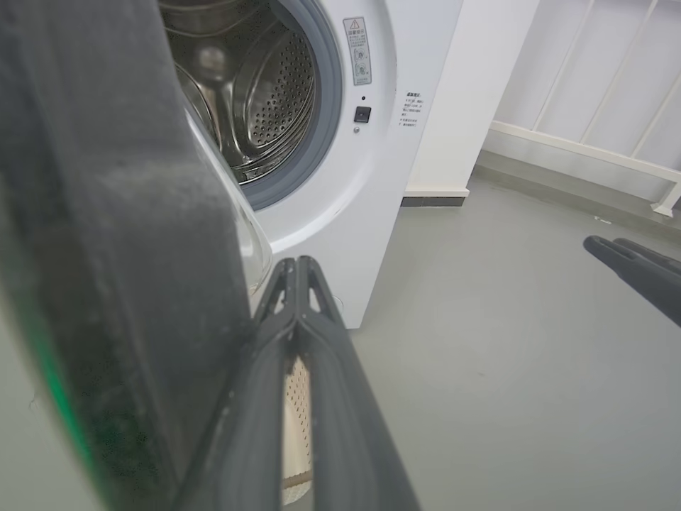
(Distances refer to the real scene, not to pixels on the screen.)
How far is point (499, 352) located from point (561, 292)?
38.2cm

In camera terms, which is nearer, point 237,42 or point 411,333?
point 237,42

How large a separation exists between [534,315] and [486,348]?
22.0 centimetres

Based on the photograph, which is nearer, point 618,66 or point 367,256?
point 367,256

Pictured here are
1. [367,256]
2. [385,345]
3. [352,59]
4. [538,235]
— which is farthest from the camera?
[538,235]

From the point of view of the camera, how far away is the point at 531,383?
79.0cm

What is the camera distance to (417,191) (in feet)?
4.387

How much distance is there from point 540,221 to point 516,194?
238 millimetres

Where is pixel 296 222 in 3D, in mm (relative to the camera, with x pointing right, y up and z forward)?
(-74, 54, 574)

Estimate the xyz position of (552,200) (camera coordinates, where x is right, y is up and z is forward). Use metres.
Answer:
(0.941, 0.247, 1.643)

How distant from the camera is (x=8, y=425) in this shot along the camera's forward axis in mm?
505

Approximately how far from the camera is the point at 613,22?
1.379 m

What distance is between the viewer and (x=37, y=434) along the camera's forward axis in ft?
1.657

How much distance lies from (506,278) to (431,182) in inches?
17.85

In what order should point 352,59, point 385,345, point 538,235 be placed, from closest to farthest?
point 352,59 < point 385,345 < point 538,235

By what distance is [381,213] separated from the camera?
1.962 ft

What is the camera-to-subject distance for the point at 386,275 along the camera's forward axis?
99.9 centimetres

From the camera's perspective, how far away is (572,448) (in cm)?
68.3

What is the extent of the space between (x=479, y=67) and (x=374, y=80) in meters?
0.851

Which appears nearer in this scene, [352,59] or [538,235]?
[352,59]

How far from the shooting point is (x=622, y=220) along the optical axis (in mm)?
1549

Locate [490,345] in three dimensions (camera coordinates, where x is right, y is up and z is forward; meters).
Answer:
(0.348, -0.212, 0.860)

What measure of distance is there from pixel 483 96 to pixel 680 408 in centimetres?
99.1
